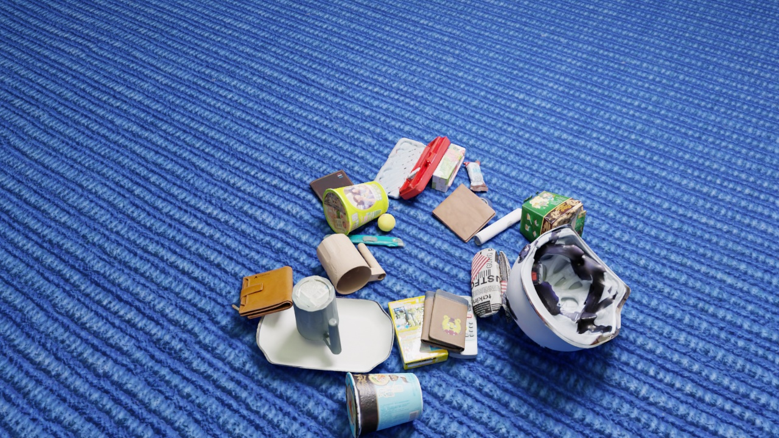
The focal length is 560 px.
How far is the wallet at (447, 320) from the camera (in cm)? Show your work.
Endpoints: (444, 290), (444, 348)
True size ≈ 11.2 cm
Size in the image = 348 - 290 = 58 px
Distance from the camera = focal length · true size / size in the image = 560 · 11.2 / 58 = 108.1 cm
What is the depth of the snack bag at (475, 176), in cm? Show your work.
Endpoints: (472, 161), (479, 192)
True size ≈ 7.8 cm
Size in the image = √((479 - 472)² + (192 - 161)²) = 32 px
Distance from the camera = focal length · true size / size in the image = 560 · 7.8 / 32 = 136.5 cm
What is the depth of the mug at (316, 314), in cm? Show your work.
Endpoints: (323, 277), (333, 354)
True size ≈ 14.4 cm
Size in the image = √((333 - 323)² + (354 - 277)²) = 78 px
Distance from the camera = focal length · true size / size in the image = 560 · 14.4 / 78 = 103.4 cm
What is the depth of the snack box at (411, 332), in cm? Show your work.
Endpoints: (410, 297), (427, 364)
True size ≈ 13.7 cm
Size in the image = √((427 - 410)² + (364 - 297)²) = 69 px
Distance from the camera = focal length · true size / size in the image = 560 · 13.7 / 69 = 111.2 cm
